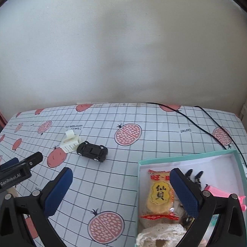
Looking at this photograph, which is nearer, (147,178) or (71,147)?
(147,178)

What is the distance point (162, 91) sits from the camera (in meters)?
0.40

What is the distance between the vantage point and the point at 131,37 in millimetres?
284

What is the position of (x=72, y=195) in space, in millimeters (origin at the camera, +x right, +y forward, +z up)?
(-106, 192, -147)

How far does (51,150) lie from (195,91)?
1.684ft

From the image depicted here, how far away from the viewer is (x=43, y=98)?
21.03 inches

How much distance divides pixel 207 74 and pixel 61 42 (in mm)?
529

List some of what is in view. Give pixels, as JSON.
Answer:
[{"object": "mint cardboard box", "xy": [239, 163]}]

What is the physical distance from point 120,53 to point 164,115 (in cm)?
23.8

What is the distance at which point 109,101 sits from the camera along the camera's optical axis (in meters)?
0.48

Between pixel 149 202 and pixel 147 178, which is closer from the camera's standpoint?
pixel 149 202

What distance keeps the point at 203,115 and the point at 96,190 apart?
345 mm

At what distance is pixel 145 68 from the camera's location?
0.35 meters

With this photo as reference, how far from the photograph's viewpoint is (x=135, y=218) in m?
0.15

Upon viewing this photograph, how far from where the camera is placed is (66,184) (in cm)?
8.3

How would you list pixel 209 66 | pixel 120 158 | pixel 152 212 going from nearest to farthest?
pixel 152 212
pixel 120 158
pixel 209 66

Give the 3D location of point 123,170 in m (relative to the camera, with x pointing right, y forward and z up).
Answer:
(0.001, 0.221, -0.094)

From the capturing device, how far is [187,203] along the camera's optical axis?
0.200 ft
